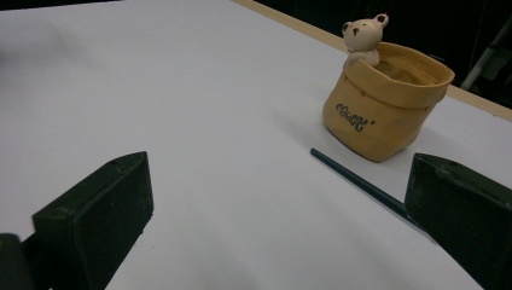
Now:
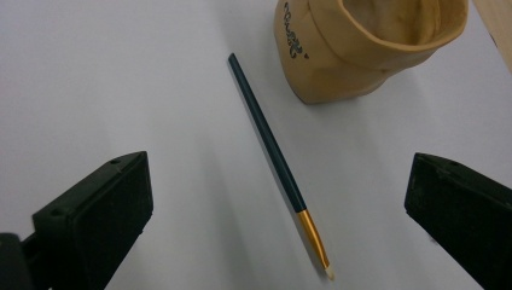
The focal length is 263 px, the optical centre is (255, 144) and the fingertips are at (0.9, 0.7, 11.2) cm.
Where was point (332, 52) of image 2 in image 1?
[394, 107]
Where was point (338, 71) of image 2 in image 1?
[400, 120]
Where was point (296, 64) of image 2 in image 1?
[364, 133]
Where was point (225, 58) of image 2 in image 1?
[307, 152]
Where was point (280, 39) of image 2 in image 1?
[341, 127]
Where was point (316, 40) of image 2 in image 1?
[378, 107]
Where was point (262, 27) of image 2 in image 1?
[317, 131]
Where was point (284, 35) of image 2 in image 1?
[344, 122]
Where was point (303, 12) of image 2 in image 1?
[359, 98]
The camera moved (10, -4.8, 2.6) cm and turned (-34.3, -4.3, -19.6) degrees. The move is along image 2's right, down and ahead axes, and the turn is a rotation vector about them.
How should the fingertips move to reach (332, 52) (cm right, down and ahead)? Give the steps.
In image 1: (394, 107)
Lens distortion: small
Corrected for the turn = (394, 107) rotated by (34.3, 4.3, 19.6) degrees = (499, -18)
Parallax in x = 499 - 332 = 167 px
Pixels from centre = 499 - 255 = 244 px
Depth = (focal length * move right - pixels from centre * move ahead) / parallax = (263 * 10 - 244 * 2.6) / 167 = (2630 - 634.4) / 167 = 1995.6 / 167 = 11.9 cm
Right of the camera = (x - centre x) * depth / focal length = (332 - 255) * 11.9 / 263 = 3.5 cm
Down from the camera = (y - centre y) * depth / focal length = (52 - 144) * 11.9 / 263 = -4.2 cm
From the fingertips = (right, down, depth) - fingertips = (3.5, -4.2, 11.9) - (0.9, 0.7, 11.2) = (2.6, -4.9, 0.7) cm
Between the fingers? no
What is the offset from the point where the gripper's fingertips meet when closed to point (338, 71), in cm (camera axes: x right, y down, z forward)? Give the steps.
In image 1: (400, 120)
Lens distortion: small
Corrected for the turn = (400, 120) rotated by (34.3, 4.3, 19.6) degrees = (492, 3)
Parallax in x = 492 - 338 = 154 px
Pixels from centre = 492 - 255 = 237 px
Depth = (focal length * move right - pixels from centre * move ahead) / parallax = (263 * 10 - 237 * 2.6) / 154 = (2630 - 616.2) / 154 = 2013.8 / 154 = 13.1 cm
Right of the camera = (x - centre x) * depth / focal length = (338 - 255) * 13.1 / 263 = 4.1 cm
Down from the camera = (y - centre y) * depth / focal length = (71 - 144) * 13.1 / 263 = -3.6 cm
From the fingertips = (right, down, depth) - fingertips = (4.1, -3.6, 13.1) - (0.9, 0.7, 11.2) = (3.2, -4.3, 1.9) cm
Between the fingers? no
